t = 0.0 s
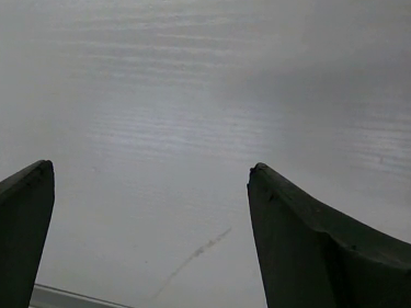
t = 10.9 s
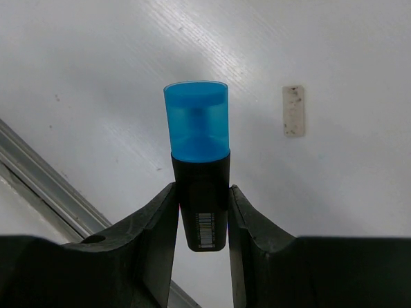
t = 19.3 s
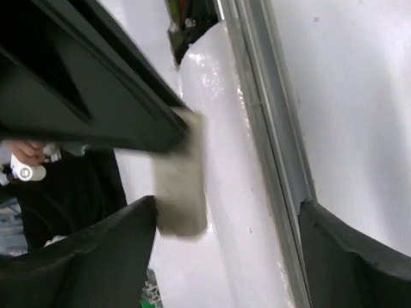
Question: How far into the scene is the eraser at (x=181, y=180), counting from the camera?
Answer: 14 centimetres

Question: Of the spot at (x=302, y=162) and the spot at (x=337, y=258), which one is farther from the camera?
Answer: the spot at (x=302, y=162)

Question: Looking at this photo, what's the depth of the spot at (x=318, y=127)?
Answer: 28 centimetres

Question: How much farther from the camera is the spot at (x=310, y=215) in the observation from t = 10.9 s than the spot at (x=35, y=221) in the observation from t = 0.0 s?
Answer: 19 centimetres

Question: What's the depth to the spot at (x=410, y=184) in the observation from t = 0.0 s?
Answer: 22 centimetres

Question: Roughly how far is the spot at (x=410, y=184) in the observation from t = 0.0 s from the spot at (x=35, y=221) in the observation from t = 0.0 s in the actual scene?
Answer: 18 centimetres

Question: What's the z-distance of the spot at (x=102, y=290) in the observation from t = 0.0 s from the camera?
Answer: 33 centimetres

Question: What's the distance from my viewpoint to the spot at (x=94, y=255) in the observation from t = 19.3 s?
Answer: 9 centimetres

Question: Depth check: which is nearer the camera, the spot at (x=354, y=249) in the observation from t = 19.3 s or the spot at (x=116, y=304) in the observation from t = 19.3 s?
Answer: the spot at (x=354, y=249) in the observation from t = 19.3 s

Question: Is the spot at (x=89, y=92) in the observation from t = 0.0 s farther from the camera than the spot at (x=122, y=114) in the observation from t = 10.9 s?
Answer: no

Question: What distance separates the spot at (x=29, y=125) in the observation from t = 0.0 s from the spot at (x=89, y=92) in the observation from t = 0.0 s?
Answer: 6 centimetres

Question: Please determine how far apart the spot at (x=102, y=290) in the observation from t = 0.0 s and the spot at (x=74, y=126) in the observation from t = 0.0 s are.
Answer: 14 centimetres

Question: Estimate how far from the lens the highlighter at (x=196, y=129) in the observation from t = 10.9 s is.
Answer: 11 centimetres

